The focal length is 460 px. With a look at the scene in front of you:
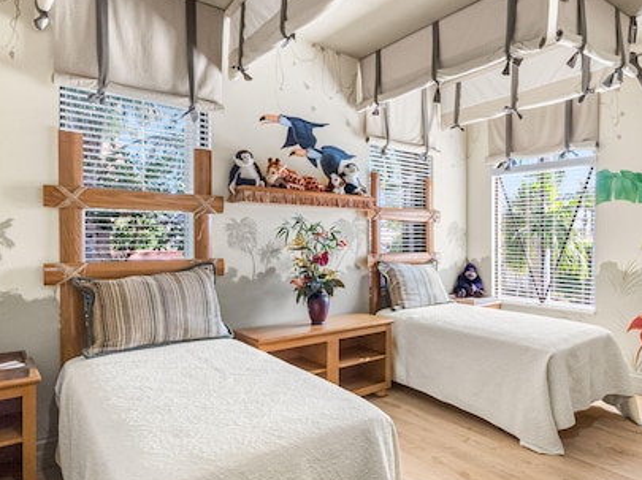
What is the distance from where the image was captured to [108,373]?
88.3 inches

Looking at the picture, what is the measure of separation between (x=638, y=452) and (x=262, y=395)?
218 centimetres

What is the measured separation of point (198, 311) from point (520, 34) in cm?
235

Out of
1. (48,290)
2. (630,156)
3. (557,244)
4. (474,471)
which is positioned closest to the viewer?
(474,471)

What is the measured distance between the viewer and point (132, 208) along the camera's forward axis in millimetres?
2924

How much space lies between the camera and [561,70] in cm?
306

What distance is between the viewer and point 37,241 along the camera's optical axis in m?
2.73

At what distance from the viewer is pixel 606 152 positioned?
347 centimetres

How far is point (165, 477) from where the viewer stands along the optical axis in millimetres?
1304

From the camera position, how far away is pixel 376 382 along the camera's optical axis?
3560mm

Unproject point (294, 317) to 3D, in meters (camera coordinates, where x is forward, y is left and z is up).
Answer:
(3.54, 0.18, -0.59)

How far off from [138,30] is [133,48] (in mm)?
103

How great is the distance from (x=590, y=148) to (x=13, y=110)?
390 cm

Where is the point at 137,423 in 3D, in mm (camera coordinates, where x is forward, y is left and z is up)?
(1651, 596, -615)

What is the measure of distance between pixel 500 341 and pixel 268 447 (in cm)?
189

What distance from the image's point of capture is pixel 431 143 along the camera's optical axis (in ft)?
14.5

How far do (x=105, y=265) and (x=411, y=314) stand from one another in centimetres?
213

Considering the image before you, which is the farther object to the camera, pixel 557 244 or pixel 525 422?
pixel 557 244

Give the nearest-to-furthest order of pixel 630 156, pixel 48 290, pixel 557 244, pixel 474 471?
1. pixel 474 471
2. pixel 48 290
3. pixel 630 156
4. pixel 557 244

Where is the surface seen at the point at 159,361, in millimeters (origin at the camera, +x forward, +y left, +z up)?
(2365, 753, -589)

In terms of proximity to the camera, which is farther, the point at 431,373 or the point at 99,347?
the point at 431,373

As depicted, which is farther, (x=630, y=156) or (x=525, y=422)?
(x=630, y=156)

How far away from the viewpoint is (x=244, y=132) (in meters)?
3.37
